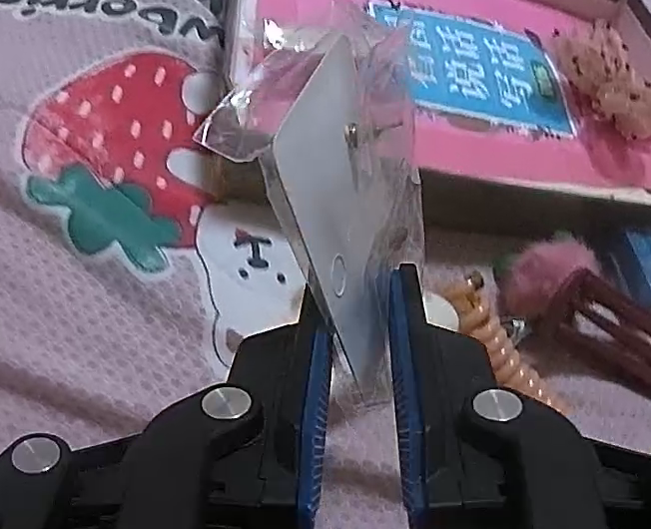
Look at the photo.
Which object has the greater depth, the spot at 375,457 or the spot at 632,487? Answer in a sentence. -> Of the spot at 375,457 and the spot at 632,487, the one with the larger depth is the spot at 375,457.
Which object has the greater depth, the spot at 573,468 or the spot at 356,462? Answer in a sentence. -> Of the spot at 573,468 and the spot at 356,462, the one with the larger depth is the spot at 356,462.
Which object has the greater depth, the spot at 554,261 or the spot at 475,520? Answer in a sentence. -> Of the spot at 554,261 and the spot at 475,520, the one with the larger depth is the spot at 554,261.
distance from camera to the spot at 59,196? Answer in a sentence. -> As far as I can tell, the spot at 59,196 is 0.203 metres from the camera.
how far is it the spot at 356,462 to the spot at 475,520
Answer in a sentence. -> Measured point to point, the spot at 356,462 and the spot at 475,520 are 0.131 metres apart.
